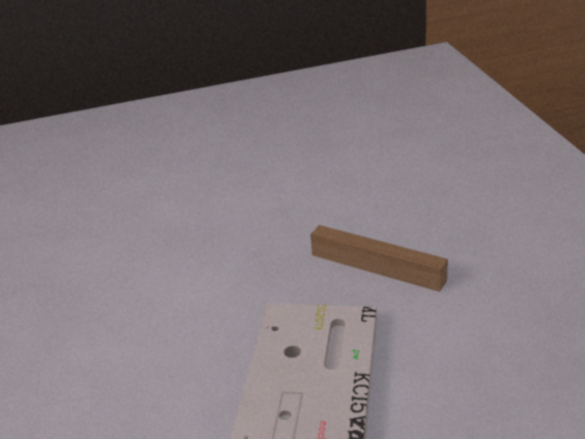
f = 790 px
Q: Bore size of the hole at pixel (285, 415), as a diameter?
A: About 7 millimeters
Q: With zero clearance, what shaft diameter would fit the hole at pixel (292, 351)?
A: About 10 millimeters
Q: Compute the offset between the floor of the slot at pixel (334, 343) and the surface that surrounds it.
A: About 5 millimeters
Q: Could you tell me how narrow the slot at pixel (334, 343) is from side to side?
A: About 9 millimeters
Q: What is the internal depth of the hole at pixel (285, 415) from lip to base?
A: About 4 millimeters
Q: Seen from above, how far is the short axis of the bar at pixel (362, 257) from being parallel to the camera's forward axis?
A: About 31°
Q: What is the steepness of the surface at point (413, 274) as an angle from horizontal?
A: About 90°
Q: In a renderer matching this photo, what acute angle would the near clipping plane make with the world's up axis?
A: About 34°
